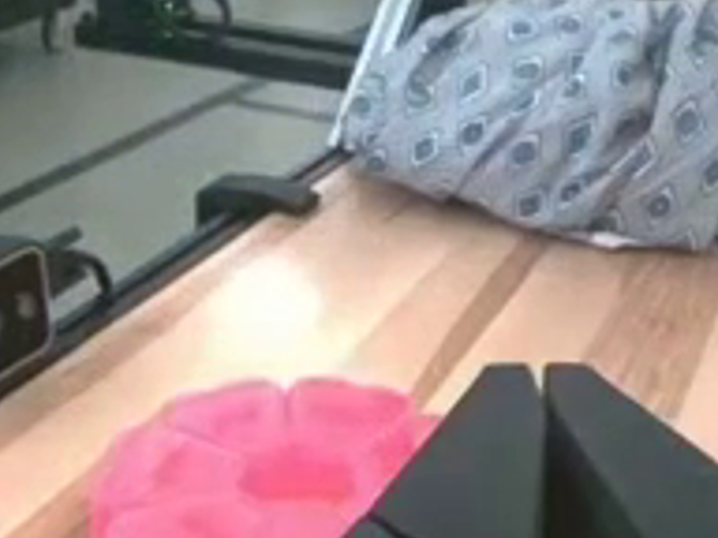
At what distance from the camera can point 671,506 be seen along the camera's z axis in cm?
7.6

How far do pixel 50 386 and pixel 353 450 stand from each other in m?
0.133

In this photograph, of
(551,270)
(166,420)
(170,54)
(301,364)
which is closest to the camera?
(166,420)

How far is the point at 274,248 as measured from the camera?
597 millimetres

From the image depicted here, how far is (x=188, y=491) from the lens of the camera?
0.374 meters

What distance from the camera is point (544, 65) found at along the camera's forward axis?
619 millimetres

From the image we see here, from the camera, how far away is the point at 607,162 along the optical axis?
0.596 meters

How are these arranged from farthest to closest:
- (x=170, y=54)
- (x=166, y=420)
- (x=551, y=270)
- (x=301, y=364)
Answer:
1. (x=170, y=54)
2. (x=551, y=270)
3. (x=301, y=364)
4. (x=166, y=420)

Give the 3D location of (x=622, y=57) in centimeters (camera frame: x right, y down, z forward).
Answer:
(13.4, -10.7, 60.8)

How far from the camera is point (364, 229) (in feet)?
2.034

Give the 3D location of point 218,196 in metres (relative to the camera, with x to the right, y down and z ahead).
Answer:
(-0.073, -0.039, 0.644)

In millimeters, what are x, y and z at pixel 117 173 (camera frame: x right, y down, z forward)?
(-580, -233, 2965)

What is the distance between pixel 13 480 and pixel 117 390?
0.212 feet

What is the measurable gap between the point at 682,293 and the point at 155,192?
237.0 centimetres

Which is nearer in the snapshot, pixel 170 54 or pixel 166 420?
pixel 166 420

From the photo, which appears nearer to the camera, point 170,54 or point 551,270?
point 551,270

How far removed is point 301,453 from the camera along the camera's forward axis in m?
0.397

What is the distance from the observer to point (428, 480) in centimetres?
8.1

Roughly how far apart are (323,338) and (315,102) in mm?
448

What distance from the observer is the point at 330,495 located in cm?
38.1

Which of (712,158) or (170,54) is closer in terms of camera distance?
(712,158)

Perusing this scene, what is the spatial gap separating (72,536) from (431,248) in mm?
266
